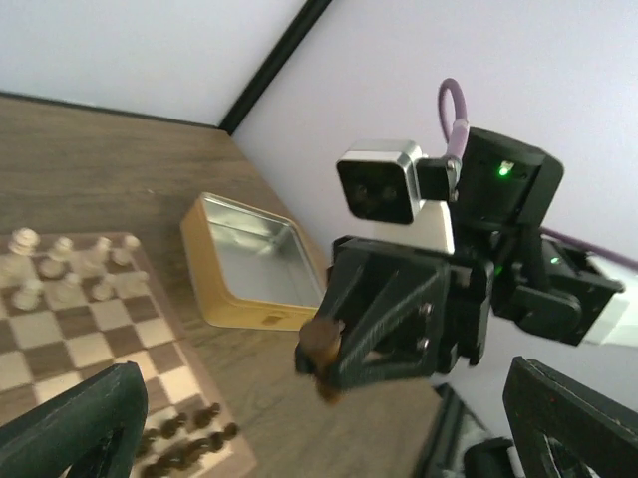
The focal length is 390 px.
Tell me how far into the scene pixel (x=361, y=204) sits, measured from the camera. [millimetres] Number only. 225
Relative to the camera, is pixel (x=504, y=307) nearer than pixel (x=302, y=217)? yes
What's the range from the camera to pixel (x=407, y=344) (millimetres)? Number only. 215
